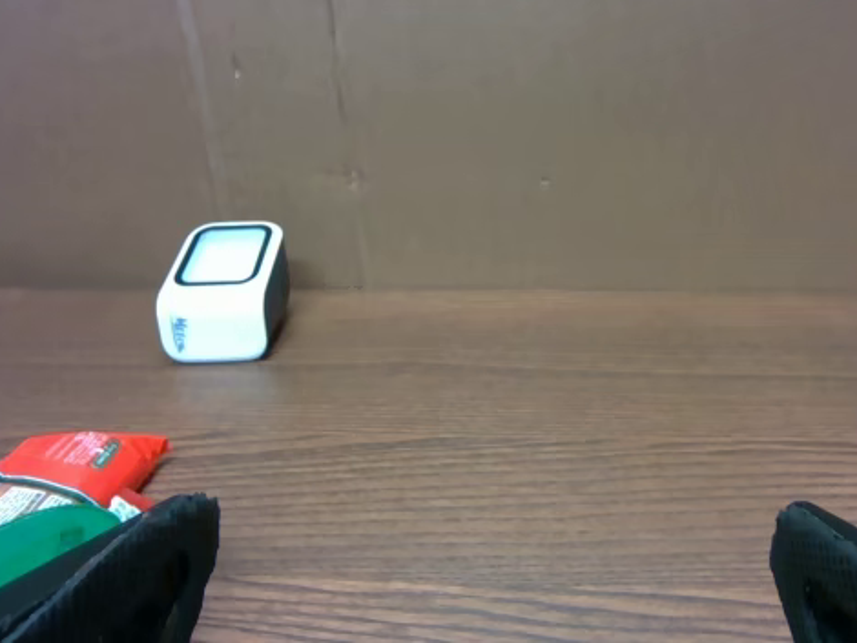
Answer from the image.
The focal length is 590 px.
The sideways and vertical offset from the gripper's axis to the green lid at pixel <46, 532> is 17.4 centimeters left and 10.2 centimeters down.
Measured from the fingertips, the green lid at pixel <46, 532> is 22.4 centimeters away.
